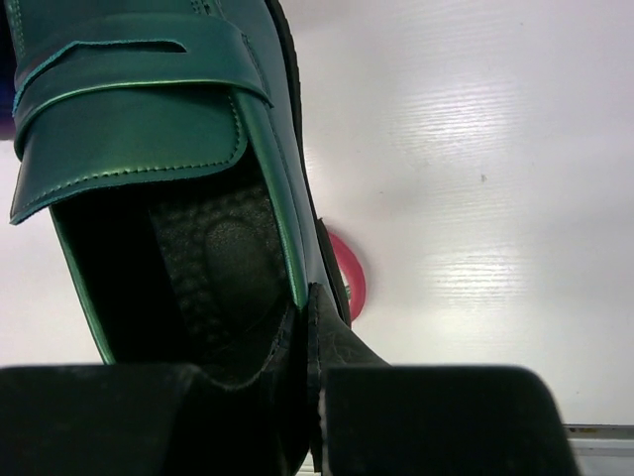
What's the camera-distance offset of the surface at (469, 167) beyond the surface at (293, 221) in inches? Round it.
about 9 inches
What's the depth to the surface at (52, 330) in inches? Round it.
about 19 inches
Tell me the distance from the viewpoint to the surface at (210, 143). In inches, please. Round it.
about 5 inches
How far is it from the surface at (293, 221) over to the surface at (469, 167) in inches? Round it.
about 10 inches
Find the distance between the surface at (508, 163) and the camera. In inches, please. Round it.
about 13 inches
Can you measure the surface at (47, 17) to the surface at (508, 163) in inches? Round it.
about 13 inches
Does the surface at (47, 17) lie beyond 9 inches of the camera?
no
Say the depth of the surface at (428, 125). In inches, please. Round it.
about 14 inches
